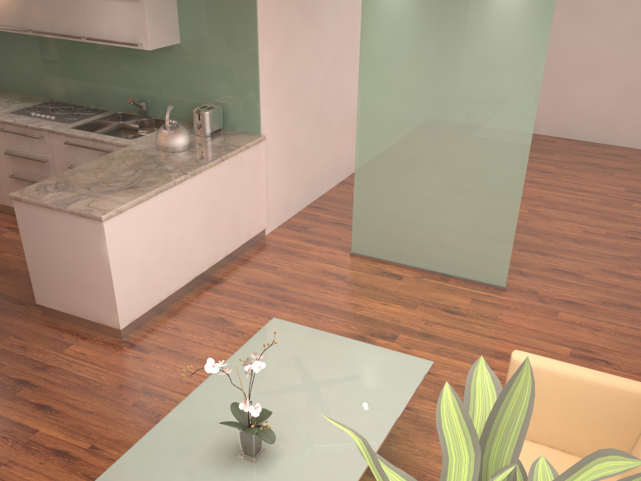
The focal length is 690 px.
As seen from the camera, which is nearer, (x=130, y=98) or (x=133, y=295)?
(x=133, y=295)

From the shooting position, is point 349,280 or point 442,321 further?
point 349,280

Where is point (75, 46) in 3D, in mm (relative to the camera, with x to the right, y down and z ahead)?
(-2124, -1658, 6325)

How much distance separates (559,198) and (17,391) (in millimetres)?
5411

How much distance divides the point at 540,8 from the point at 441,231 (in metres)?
1.68

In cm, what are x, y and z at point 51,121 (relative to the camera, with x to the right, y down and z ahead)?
(-225, -98, 602)

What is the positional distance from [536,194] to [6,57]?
17.4 ft

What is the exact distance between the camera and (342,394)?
3.21 meters

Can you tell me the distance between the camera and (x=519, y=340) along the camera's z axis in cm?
469

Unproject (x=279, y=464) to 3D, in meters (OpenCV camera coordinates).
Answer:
(-0.17, 0.92, 2.76)

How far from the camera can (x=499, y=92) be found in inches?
191

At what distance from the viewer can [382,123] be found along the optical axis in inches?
209

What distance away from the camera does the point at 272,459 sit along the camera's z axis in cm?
279

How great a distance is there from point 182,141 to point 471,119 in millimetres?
2123

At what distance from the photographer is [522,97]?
4.78 m

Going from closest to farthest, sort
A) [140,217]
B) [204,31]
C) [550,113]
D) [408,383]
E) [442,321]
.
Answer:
[408,383] → [140,217] → [442,321] → [204,31] → [550,113]

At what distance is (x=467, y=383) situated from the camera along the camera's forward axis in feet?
3.39

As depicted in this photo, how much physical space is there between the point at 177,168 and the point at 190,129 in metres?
0.97

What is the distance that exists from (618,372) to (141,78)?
175 inches

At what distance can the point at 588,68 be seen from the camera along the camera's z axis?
8.71 meters

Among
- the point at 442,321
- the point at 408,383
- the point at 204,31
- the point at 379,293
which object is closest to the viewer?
the point at 408,383

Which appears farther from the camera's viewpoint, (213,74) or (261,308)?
(213,74)

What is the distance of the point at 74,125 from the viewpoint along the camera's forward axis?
5934 mm
